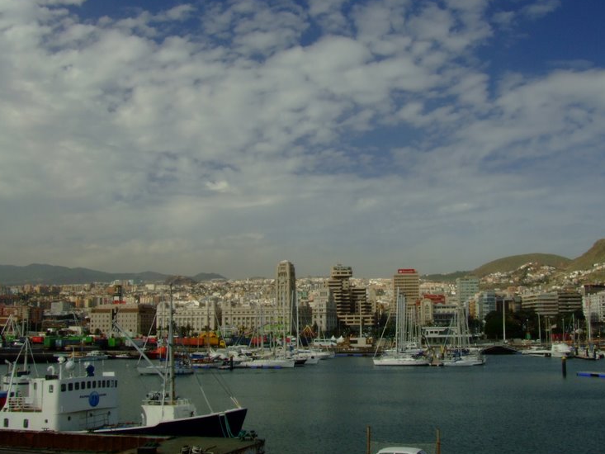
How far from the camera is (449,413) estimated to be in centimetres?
4668

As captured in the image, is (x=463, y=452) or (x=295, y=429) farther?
(x=295, y=429)

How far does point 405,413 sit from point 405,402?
24.6 ft

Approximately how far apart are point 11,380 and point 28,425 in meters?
2.82

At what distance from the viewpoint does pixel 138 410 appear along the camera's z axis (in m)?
50.0

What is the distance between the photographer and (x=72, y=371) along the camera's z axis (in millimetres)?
32796

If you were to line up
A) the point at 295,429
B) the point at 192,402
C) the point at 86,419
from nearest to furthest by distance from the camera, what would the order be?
the point at 86,419 < the point at 295,429 < the point at 192,402

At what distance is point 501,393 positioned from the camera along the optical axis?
61.1 m

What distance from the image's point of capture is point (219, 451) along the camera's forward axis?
2401 cm

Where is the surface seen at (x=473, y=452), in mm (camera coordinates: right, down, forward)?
(8090, 10673, 32501)

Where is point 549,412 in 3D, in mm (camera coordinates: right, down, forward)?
(17025, 12777, 47125)

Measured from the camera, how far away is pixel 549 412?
4713 centimetres

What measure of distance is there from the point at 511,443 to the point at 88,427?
67.1ft

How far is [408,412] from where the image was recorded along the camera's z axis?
4799cm

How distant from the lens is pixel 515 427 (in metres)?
39.9

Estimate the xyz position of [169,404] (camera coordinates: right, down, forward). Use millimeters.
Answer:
(-6272, 8372, 32898)

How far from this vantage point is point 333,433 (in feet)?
127

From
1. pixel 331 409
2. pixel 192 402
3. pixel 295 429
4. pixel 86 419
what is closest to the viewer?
pixel 86 419

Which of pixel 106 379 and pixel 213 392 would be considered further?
pixel 213 392

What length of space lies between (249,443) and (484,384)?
165 ft

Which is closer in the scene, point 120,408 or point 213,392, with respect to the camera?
point 120,408

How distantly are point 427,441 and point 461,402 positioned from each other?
19264 mm

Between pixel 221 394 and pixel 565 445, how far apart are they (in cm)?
3652
